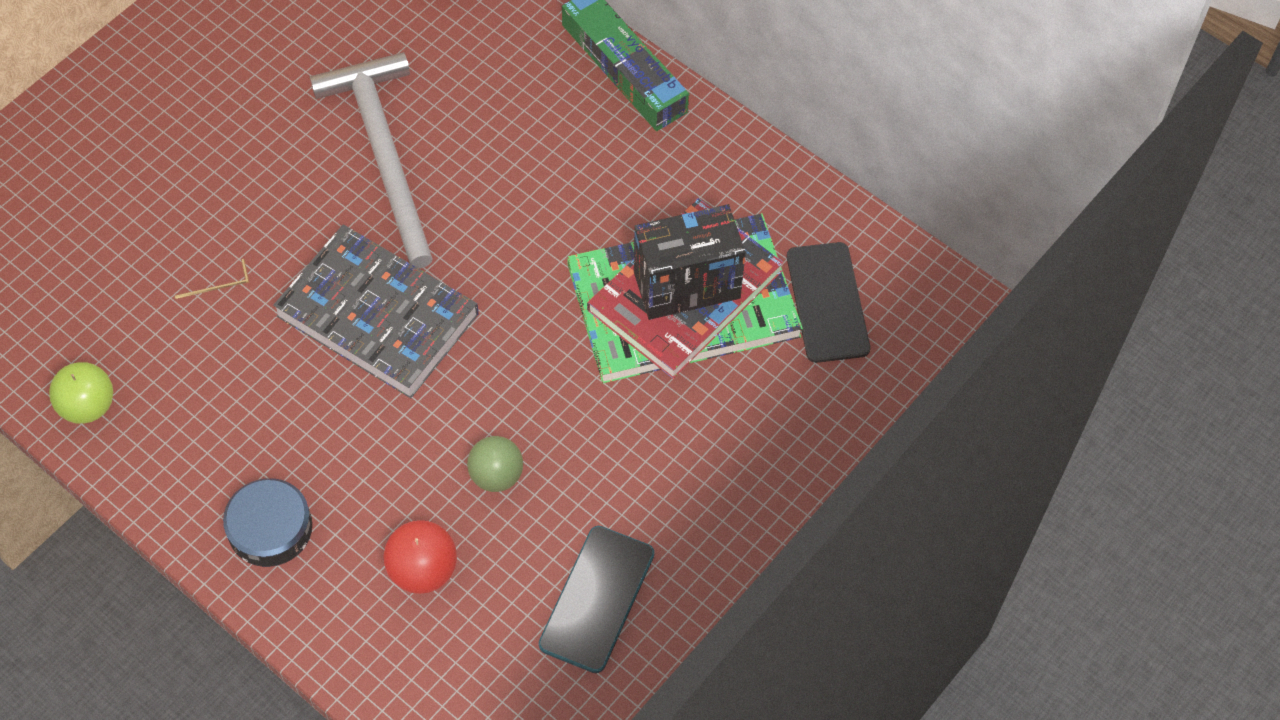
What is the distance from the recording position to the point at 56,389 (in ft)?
6.674

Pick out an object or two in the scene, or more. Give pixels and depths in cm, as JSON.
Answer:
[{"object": "box", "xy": [688, 261], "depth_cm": 202.1}, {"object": "book", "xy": [376, 310], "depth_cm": 211.5}]

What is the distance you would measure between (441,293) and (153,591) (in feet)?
3.274

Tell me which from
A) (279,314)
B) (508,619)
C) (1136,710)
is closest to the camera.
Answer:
(508,619)

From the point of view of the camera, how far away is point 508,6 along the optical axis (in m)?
2.340

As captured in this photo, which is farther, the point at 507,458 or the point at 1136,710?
the point at 1136,710

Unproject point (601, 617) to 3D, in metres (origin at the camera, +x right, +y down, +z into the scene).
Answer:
(-0.038, 0.254, 1.971)

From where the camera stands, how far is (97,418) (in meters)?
2.056

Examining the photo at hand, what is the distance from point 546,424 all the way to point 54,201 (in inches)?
24.05

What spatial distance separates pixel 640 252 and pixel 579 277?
0.121 meters

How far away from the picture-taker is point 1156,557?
9.636ft

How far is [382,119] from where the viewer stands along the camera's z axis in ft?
7.328

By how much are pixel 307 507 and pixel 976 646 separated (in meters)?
1.187

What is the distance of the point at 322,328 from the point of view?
2104 mm

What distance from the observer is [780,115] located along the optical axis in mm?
2618

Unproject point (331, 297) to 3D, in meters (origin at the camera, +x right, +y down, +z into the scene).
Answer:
(-0.327, -0.066, 2.122)

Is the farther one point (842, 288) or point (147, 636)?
point (147, 636)

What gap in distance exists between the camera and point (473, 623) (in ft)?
6.481
